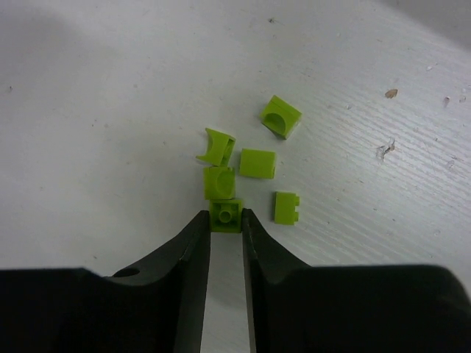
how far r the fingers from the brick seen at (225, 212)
That's about 0.5 cm.
